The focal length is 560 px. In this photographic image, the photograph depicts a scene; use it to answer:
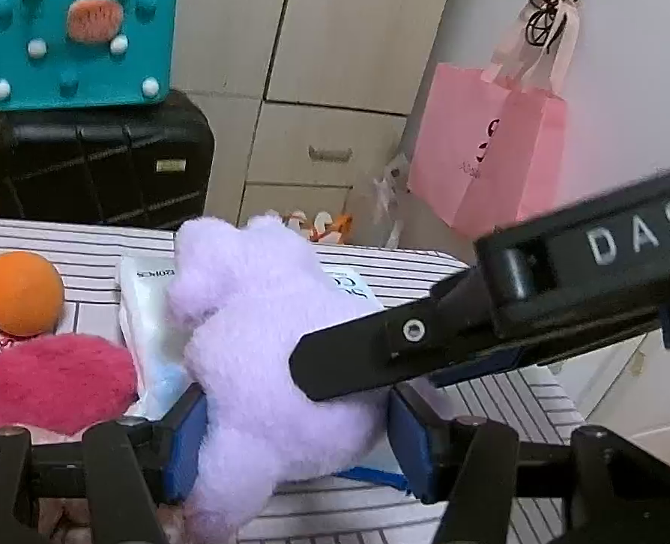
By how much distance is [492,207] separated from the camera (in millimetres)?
877

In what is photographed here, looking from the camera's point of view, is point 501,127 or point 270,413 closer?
point 270,413

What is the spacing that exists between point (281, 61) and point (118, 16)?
16.04 inches

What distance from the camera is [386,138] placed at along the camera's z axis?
1.25 metres

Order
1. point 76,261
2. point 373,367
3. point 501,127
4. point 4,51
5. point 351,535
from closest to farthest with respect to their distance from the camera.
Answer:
1. point 373,367
2. point 351,535
3. point 76,261
4. point 4,51
5. point 501,127

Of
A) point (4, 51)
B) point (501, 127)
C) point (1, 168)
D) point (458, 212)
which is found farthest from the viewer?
point (458, 212)

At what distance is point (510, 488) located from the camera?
3.19 inches

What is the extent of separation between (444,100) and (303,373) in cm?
91.5

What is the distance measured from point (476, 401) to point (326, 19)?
0.92 meters

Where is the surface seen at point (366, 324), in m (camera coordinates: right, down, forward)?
(0.008, 0.013, 0.141)

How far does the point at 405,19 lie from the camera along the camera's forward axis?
1.08 metres

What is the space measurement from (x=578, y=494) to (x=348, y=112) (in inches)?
45.57

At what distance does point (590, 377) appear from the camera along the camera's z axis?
857 millimetres

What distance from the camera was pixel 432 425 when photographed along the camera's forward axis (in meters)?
0.12

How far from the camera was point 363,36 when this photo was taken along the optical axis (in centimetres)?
107.4

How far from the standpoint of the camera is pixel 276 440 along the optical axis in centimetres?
14.8

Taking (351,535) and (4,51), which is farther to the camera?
(4,51)

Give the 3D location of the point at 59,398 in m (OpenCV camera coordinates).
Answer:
(-0.099, 0.046, 0.183)

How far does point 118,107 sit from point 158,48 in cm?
11.6

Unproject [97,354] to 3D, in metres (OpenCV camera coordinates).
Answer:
(-0.092, 0.033, 0.204)

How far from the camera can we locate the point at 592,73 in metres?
0.77

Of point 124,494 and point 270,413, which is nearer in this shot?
point 124,494

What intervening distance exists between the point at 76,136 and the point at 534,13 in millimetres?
747
